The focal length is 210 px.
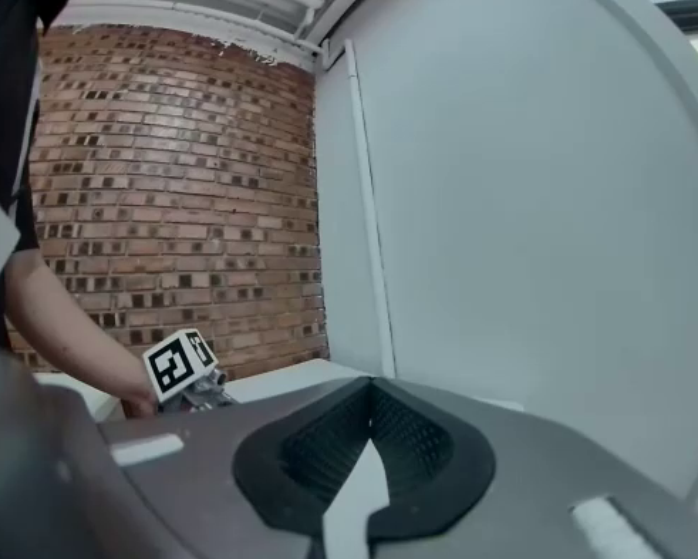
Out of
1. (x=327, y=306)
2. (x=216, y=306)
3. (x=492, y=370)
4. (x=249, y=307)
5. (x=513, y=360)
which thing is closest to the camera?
(x=513, y=360)

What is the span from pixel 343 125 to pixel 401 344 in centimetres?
94.7

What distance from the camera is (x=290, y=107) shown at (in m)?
0.988

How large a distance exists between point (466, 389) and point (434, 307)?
8.95 inches

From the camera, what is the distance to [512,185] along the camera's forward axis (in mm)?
357

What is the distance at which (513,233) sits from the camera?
0.366 meters

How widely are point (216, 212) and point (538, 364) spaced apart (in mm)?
1107

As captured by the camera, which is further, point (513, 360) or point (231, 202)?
point (231, 202)

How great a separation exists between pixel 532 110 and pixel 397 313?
64.1 centimetres

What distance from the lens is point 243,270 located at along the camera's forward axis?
823 millimetres

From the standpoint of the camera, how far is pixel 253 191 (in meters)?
0.867

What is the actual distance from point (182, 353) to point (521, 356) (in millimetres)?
585

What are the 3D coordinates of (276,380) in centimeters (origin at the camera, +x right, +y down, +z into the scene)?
(-26.5, 36.2, 72.6)

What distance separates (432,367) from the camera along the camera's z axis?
542 millimetres

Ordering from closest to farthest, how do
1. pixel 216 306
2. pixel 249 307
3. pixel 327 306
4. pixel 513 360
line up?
pixel 513 360 → pixel 216 306 → pixel 249 307 → pixel 327 306

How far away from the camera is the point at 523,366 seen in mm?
352

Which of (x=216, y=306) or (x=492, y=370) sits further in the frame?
(x=216, y=306)

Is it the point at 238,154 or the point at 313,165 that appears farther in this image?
the point at 313,165

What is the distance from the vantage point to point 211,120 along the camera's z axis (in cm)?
74.9

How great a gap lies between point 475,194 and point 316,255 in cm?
75.0

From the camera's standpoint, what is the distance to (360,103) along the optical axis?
2.418 ft

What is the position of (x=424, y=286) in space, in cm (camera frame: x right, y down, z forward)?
(20.4, 2.0, 55.9)

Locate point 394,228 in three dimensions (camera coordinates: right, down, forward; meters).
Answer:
(0.139, -0.158, 0.639)
